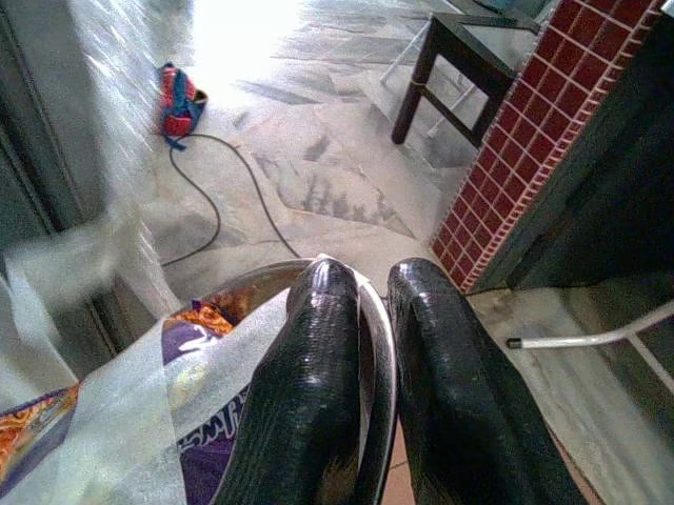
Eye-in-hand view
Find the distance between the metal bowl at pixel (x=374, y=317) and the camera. 3.6in
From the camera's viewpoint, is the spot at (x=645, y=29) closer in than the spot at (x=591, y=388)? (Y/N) Y
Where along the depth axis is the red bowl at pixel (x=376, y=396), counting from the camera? I can't find the red bowl in this picture.
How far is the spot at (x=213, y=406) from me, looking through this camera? 4.8in
